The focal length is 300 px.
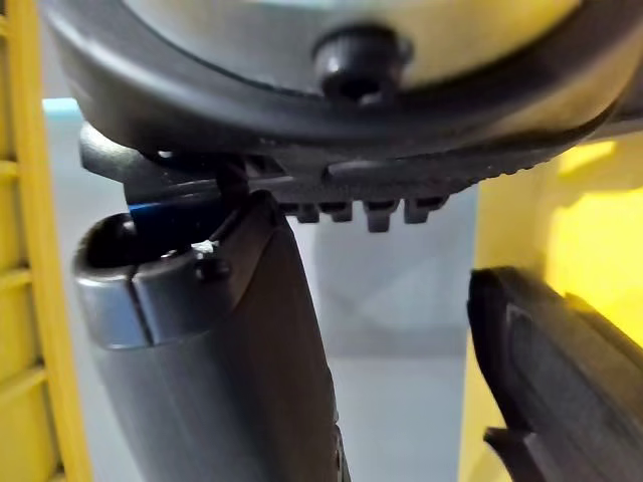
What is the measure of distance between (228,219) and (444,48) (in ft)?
0.162

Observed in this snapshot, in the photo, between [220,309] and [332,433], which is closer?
[220,309]

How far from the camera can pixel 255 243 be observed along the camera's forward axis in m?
0.066

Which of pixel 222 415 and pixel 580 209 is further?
pixel 580 209

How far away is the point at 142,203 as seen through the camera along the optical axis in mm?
64

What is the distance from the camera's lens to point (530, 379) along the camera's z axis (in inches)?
2.79

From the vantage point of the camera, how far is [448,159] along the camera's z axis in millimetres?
65

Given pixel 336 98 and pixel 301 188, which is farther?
pixel 301 188

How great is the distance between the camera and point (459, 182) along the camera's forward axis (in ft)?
0.268

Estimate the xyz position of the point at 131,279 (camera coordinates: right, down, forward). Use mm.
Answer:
(-33, 6, 51)

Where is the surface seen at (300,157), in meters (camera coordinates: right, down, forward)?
(-0.006, -0.018, 0.063)

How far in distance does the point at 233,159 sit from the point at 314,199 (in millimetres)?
33

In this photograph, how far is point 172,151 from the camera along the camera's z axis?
6.3 cm

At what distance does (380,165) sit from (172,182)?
45mm

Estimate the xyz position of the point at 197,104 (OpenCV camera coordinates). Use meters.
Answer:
(-0.022, -0.023, 0.050)

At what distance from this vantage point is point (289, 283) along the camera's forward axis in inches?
2.98

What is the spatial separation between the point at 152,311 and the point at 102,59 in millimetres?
41

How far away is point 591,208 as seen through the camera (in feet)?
0.256

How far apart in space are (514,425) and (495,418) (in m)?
0.030

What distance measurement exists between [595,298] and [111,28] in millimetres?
101

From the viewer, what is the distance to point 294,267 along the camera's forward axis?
81 millimetres
